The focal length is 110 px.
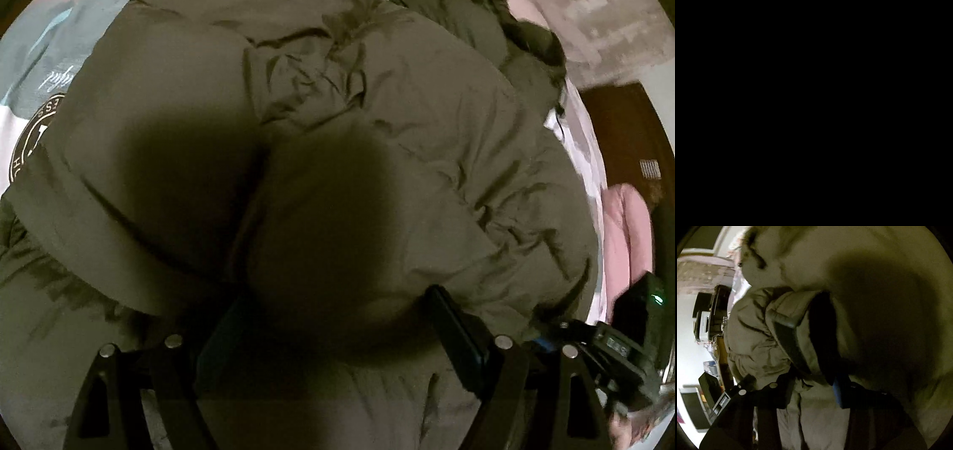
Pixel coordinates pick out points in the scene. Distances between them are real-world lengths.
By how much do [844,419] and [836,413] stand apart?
16 mm

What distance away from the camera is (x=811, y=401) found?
0.150m

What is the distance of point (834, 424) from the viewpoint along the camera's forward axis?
12.3 cm

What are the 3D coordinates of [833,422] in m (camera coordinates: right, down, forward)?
(0.030, 0.130, 0.125)

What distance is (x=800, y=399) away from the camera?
0.168 meters

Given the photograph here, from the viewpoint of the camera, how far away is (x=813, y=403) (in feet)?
0.485

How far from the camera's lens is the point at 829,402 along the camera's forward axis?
0.132 metres

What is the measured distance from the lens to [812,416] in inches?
5.71

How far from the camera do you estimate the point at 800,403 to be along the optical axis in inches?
6.56

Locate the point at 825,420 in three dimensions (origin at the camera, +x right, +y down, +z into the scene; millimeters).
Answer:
(19, 132, 132)

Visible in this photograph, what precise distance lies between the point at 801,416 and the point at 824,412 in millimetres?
58

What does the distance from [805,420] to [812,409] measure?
0.035m

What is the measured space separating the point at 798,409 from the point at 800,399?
25 millimetres

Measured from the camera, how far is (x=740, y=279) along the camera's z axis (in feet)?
1.686

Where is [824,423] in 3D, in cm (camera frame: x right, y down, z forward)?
(1.7, 13.9, 13.2)

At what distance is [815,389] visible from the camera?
0.147 meters

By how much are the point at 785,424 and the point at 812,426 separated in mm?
92
